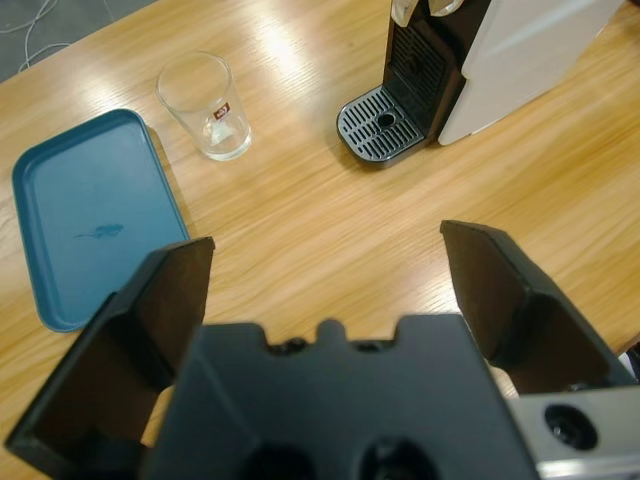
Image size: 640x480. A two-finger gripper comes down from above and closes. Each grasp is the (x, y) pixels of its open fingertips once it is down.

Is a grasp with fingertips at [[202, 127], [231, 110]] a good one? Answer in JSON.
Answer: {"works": false, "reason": "too_narrow"}

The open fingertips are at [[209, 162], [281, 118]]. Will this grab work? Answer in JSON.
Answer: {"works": false, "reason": "misses"}

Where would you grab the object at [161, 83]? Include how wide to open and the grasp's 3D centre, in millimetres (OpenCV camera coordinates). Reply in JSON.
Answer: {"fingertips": [[164, 121], [243, 82]], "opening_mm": 90, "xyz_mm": [-125, -162, 304]}

